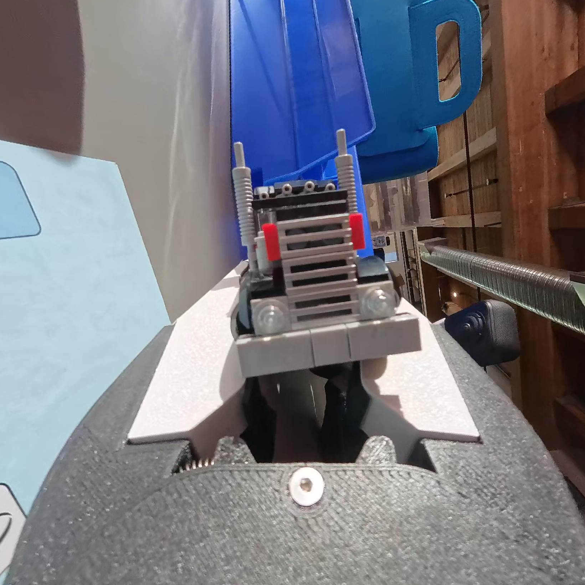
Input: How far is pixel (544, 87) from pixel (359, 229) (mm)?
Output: Estimated: 4501 mm.
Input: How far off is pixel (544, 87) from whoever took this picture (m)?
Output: It's roughly 2.955 m from the lens.
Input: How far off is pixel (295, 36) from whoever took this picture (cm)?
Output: Close to 21.8 cm.
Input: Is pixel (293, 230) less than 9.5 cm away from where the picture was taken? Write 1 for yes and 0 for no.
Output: 1
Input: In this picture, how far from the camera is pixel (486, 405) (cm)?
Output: Pixel (486, 405) sits about 6.6 cm away.
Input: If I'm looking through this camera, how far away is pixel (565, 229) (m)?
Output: Close to 3.187 m.
